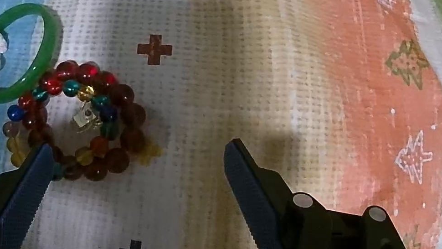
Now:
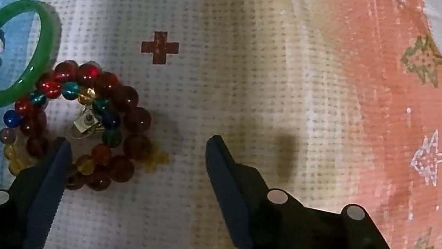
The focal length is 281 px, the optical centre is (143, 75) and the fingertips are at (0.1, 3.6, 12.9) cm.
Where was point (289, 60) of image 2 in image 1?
[275, 62]
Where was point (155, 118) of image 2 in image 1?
[150, 114]
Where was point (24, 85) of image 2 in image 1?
[27, 83]
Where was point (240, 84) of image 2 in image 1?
[229, 84]
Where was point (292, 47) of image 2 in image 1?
[278, 50]
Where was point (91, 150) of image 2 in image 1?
[90, 142]
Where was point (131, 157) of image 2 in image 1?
[127, 149]
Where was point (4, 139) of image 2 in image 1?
[7, 132]
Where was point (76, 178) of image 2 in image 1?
[75, 168]
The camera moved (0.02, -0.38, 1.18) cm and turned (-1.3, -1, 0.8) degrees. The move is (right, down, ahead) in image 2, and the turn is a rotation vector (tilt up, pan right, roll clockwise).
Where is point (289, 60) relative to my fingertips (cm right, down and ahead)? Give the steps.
In image 1: (275, 62)
Lens distortion: too large to triangulate
Estimated depth ≈ 13.8 cm
Right of the camera ≈ 7.9 cm
Down from the camera ≈ -0.8 cm
Offset = (right, down, depth) − fingertips = (7.9, -0.8, 13.8) − (0.1, 3.6, 12.9) = (7.8, -4.4, 0.9) cm
Between the fingers? no
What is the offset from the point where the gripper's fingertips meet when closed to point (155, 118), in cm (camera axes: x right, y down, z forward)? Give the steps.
In image 1: (150, 114)
Lens distortion: small
With the camera's turn undone = (150, 114) rotated by (1.3, 1, -0.8) degrees = (155, 107)
Parallax in y = 107 − 118 = -11 px
Pixels from centre = 107 − 75 = 32 px
Depth = (focal length × move down − pixels from centre × move ahead) / parallax = (281 × (-0.38) − 32 × 1.18) / (-11) = (-106.78 − 37.76) / (-11) = -144.54 / (-11) = 13.1 cm
Right of the camera = (x − centre x) × depth / focal length = (155 − 143) × 13.1 / 281 = 0.6 cm
Down from the camera = (y − centre y) × depth / focal length = (118 − 75) × 13.1 / 281 = 2.0 cm
Offset = (right, down, depth) − fingertips = (0.6, 2.0, 13.1) − (0.1, 3.6, 12.9) = (0.5, -1.6, 0.2) cm
Between the fingers? maybe
